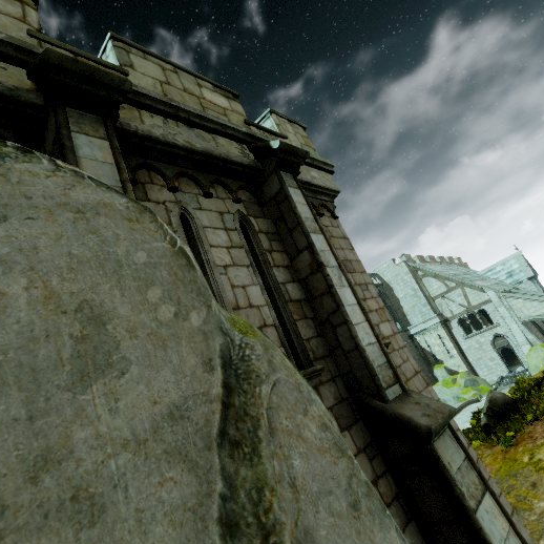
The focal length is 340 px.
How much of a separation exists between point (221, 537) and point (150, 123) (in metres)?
4.65

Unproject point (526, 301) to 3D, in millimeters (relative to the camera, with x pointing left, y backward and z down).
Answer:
(-21436, -27241, 2499)

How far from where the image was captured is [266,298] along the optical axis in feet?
14.7

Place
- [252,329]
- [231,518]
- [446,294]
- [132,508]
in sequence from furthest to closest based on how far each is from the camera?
[446,294], [252,329], [231,518], [132,508]

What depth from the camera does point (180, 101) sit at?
207 inches

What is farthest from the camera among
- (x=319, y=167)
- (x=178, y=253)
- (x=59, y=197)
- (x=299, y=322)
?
(x=319, y=167)

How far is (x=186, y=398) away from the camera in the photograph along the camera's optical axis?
1.36m

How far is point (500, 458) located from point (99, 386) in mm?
13815

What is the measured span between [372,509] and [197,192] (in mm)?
4157

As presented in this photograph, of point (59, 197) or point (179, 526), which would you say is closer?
point (179, 526)

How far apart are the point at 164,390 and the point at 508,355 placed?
4545cm

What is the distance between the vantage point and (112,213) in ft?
5.18

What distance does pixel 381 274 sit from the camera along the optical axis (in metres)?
35.9

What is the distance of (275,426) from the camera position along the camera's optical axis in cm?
149

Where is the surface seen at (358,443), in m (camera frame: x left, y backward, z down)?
(-1.07, -4.11, 2.11)

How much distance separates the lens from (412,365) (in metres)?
5.94

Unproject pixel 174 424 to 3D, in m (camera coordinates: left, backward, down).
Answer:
(0.36, -1.28, 0.57)

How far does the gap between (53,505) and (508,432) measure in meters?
14.5

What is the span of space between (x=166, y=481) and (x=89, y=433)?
30 cm

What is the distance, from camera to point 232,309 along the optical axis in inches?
159

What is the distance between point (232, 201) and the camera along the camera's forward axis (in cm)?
513

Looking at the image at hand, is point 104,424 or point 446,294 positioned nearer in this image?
point 104,424

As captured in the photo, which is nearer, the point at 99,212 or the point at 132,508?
the point at 132,508
